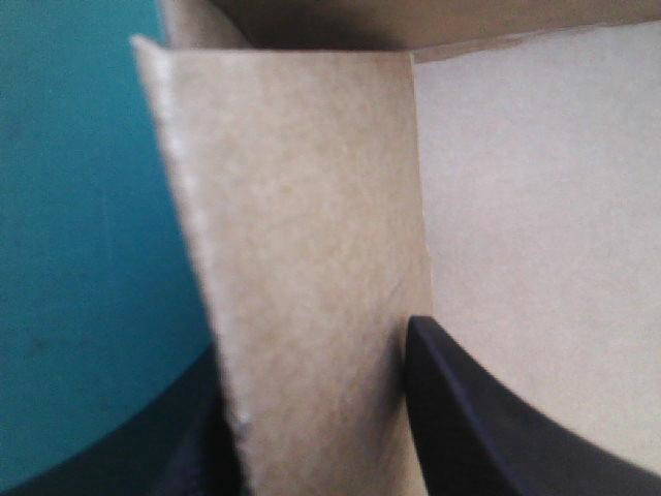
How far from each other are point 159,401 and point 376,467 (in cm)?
5.3

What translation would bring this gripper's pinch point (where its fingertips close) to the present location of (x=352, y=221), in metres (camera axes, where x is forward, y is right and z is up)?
(-0.016, 0.004, 0.032)

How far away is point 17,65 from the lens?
19.1cm

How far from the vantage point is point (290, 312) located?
0.079 metres

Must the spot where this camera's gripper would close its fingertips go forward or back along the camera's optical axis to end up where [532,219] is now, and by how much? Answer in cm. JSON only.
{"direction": "forward", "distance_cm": 5.5}

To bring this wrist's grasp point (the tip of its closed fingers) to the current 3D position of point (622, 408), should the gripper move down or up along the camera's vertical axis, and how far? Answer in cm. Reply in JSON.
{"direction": "down", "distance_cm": 3.3}

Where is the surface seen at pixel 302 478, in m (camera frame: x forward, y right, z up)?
(0.081, -0.004, -0.040)

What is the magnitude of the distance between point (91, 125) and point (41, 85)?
0.077 ft

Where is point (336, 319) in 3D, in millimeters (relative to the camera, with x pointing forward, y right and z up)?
(94, 2, -18)

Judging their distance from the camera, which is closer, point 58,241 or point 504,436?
point 504,436

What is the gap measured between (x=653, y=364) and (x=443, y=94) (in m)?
0.117

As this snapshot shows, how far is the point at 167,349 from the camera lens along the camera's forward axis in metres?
0.195

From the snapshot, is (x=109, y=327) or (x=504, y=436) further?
(x=109, y=327)

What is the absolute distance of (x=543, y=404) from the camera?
0.182 metres

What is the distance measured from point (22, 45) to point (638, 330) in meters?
0.241

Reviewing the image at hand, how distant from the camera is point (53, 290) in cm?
19.6

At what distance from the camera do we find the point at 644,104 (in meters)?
0.167

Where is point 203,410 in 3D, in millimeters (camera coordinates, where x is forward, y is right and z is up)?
(79, -19, -29)

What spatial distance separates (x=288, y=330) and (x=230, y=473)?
1.31 inches

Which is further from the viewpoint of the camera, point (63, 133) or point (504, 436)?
point (63, 133)

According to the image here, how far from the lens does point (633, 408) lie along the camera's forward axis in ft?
0.586

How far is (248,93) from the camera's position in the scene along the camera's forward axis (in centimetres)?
7.1

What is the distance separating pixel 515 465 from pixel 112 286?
0.168 meters

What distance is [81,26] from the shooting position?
18.9cm

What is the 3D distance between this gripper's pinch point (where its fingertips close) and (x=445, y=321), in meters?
0.074
